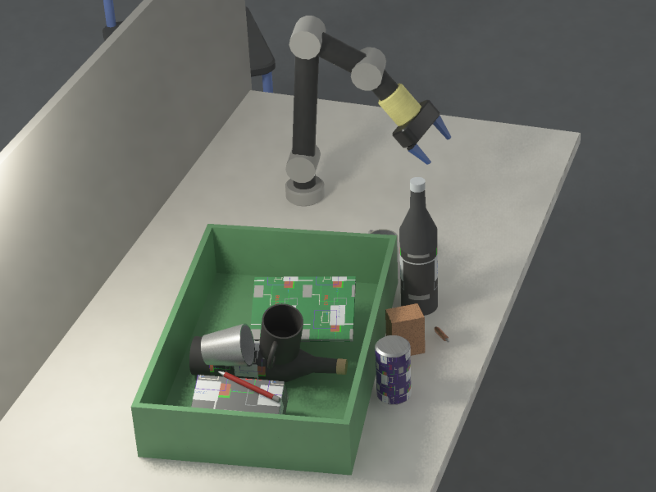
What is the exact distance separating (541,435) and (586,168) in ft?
4.049

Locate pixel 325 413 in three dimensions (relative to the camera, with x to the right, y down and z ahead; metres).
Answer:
(-0.004, 0.317, 3.173)

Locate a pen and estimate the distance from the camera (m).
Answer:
(251, 386), 3.100 m

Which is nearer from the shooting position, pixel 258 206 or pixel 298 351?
pixel 298 351

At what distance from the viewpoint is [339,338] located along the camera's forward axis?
127.87 inches

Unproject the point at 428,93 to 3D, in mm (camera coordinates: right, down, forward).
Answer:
(326, -494, 5455)

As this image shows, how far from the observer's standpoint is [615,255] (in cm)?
465.8

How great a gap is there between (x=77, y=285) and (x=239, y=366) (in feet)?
1.412

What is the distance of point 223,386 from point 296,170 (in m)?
0.760

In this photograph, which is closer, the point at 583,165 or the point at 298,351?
the point at 298,351

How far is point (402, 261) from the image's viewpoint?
3368 mm

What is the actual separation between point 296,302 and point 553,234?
162.3 cm

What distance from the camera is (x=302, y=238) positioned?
11.419 feet

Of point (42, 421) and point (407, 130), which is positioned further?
point (407, 130)

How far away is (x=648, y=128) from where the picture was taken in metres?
5.215

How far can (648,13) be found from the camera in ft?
19.216

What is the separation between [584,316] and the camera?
14.549ft

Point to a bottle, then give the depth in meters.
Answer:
(418, 252), 3.331 meters

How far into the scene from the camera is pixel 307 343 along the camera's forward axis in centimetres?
335.6
